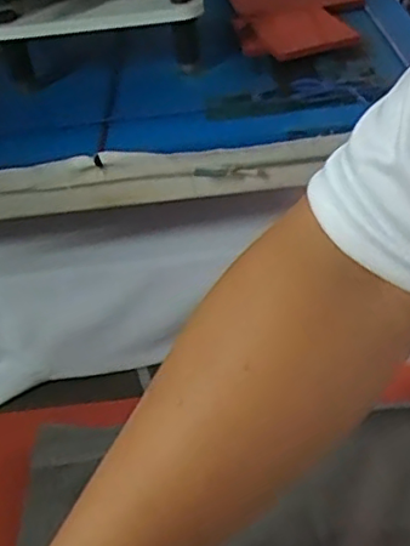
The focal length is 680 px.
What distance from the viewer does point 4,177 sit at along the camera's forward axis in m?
0.537

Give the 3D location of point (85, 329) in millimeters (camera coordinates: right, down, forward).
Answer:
(-108, 51, 620)

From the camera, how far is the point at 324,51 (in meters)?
0.614

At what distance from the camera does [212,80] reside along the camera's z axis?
605mm

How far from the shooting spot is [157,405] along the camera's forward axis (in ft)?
0.997

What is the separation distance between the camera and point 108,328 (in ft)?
2.044

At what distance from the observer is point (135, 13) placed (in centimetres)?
56.9

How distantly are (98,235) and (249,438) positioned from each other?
1.297ft

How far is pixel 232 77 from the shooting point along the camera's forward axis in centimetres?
60.2

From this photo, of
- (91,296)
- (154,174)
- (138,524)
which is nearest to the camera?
(138,524)

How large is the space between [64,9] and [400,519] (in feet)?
1.579

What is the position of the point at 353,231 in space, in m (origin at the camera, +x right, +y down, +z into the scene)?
(0.062, -0.018, 0.286)

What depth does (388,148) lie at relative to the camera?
0.906 ft

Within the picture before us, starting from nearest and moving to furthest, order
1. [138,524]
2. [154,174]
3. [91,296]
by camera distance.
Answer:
1. [138,524]
2. [154,174]
3. [91,296]

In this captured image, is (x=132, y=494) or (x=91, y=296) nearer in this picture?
(x=132, y=494)

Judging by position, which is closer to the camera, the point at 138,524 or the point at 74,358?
the point at 138,524

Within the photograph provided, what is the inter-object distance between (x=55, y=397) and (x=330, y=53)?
397 millimetres

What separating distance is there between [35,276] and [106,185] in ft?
0.411

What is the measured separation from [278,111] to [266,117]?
0.047 feet

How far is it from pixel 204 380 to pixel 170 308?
335mm

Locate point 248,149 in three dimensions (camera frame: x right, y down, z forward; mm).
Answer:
(34, -97, 535)

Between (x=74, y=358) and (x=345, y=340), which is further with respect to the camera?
(x=74, y=358)

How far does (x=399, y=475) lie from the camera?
0.429m
